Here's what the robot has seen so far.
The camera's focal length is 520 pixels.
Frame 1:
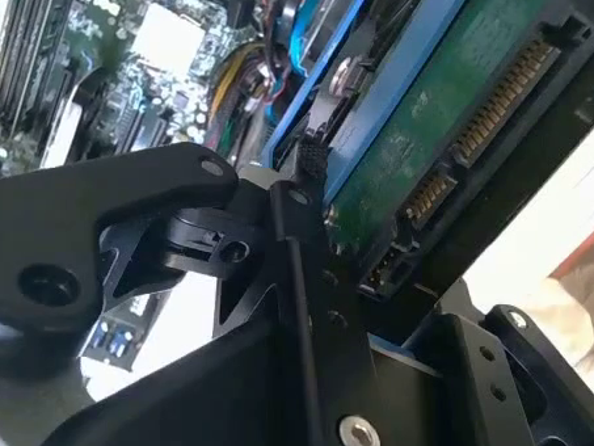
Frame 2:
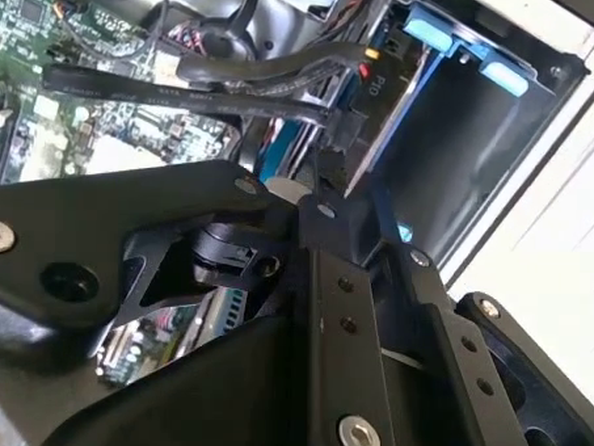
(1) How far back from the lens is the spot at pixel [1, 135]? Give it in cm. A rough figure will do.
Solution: 33 cm
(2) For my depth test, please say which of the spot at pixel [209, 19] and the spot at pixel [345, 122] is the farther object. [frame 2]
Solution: the spot at pixel [209, 19]
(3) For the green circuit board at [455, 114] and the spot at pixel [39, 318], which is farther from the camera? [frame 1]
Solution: the green circuit board at [455, 114]
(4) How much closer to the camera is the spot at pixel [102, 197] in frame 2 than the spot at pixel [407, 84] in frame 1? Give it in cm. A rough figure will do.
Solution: 3 cm
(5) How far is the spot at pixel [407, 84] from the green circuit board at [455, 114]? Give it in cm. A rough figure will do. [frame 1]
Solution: 2 cm
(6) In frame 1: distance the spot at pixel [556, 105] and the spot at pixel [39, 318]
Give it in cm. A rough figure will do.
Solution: 8 cm
